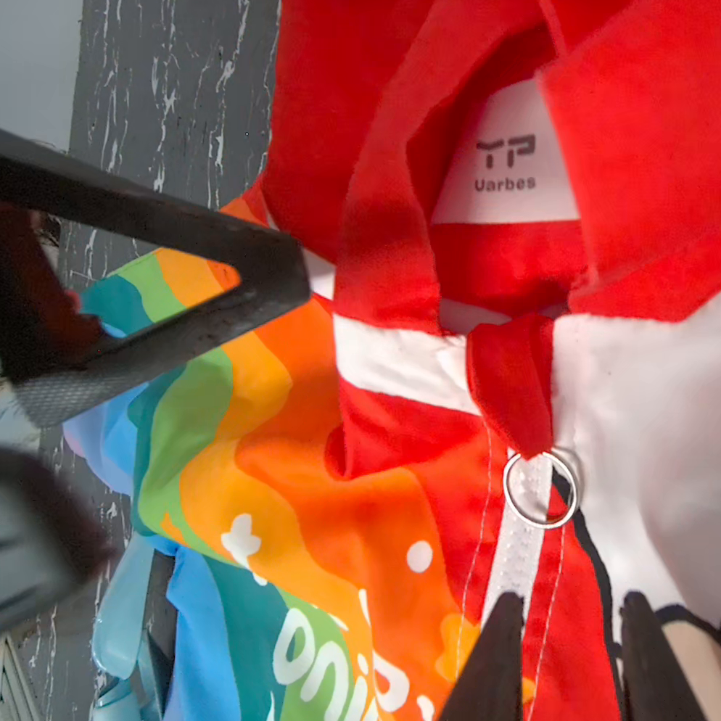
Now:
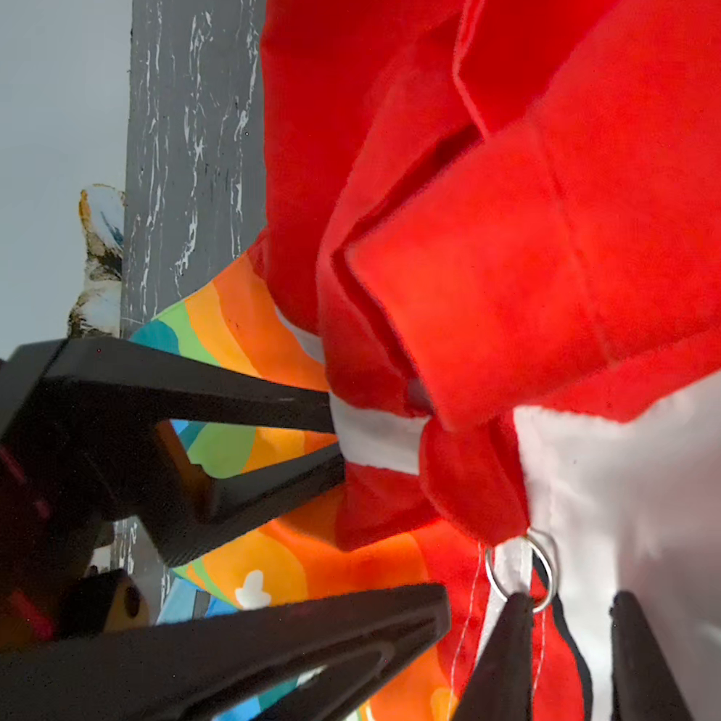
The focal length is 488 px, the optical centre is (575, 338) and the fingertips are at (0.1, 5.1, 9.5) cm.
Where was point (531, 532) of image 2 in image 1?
[554, 450]
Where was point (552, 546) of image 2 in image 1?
[576, 462]
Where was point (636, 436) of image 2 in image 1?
[682, 339]
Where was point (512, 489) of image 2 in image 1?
[544, 400]
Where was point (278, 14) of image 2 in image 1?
out of view
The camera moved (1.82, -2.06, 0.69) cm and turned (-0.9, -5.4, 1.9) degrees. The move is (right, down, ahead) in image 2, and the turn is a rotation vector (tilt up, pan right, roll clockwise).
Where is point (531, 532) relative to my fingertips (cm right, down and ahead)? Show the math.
In image 1: (554, 450)
Lens distortion: small
Corrected for the turn = (554, 450) rotated by (0.9, 5.4, -1.9) degrees = (604, 442)
Disparity in y = 442 − 532 = -90 px
Pixels from centre = 442 − 338 = 104 px
Depth = (focal length × move down − pixels from centre × move ahead) ÷ disparity = (488 × (-2.06) − 104 × 0.69) ÷ (-90) = (-1005.28 − 71.76) ÷ (-90) = -1077.04 ÷ (-90) = 12.0 cm
Right of the camera ≈ -1.1 cm
Down from the camera ≈ 4.5 cm
Offset = (right, down, depth) − fingertips = (-1.1, 4.5, 12.0) − (0.1, 5.1, 9.5) = (-1.2, -0.6, 2.5) cm
Is that point where the fingertips would close? no
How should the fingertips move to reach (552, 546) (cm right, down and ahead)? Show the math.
In image 1: (576, 462)
Lens distortion: small
Corrected for the turn = (576, 462) rotated by (0.9, 5.4, -1.9) degrees = (626, 454)
Disparity in y = 454 − 546 = -92 px
Pixels from centre = 454 − 338 = 116 px
Depth = (focal length × move down − pixels from centre × move ahead) ÷ disparity = (488 × (-2.06) − 116 × 0.69) ÷ (-92) = (-1005.28 − 80.04) ÷ (-92) = -1085.32 ÷ (-92) = 11.8 cm
Right of the camera ≈ -0.6 cm
Down from the camera ≈ 4.7 cm
Offset = (right, down, depth) − fingertips = (-0.6, 4.7, 11.8) − (0.1, 5.1, 9.5) = (-0.7, -0.4, 2.3) cm
Is that point where the fingertips would close? no
